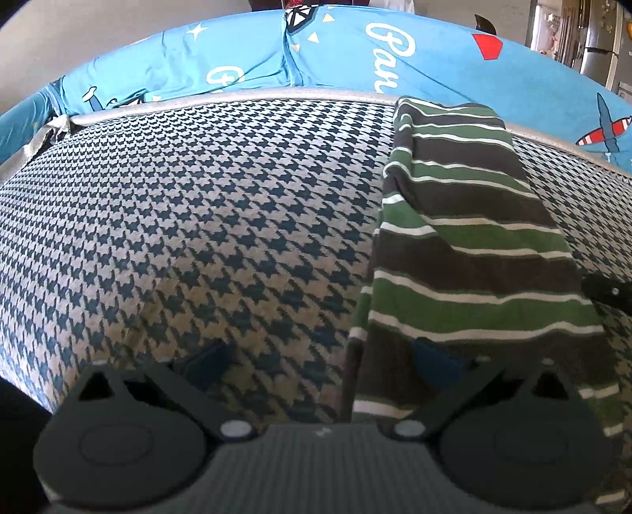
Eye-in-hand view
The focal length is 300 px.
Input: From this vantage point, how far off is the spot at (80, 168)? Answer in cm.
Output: 33 cm.
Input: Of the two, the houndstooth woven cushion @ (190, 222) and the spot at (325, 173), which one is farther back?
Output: The spot at (325, 173).
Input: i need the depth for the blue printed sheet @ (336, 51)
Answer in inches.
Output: 15 in.
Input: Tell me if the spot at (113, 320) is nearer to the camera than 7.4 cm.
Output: No.
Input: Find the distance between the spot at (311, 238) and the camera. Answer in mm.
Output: 214 mm.
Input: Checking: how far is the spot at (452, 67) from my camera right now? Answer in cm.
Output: 36 cm.
